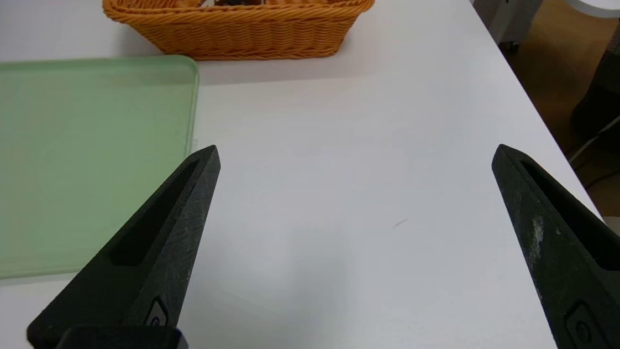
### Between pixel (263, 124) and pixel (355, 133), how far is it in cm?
about 10.2 cm

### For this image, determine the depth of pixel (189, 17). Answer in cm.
about 37.0 cm

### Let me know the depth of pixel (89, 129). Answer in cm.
about 39.1 cm

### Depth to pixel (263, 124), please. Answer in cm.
about 40.0 cm

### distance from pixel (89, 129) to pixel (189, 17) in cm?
about 16.0 cm

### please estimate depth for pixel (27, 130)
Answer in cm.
about 38.9 cm

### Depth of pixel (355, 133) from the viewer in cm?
about 39.4 cm

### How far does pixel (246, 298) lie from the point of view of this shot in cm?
about 29.5 cm

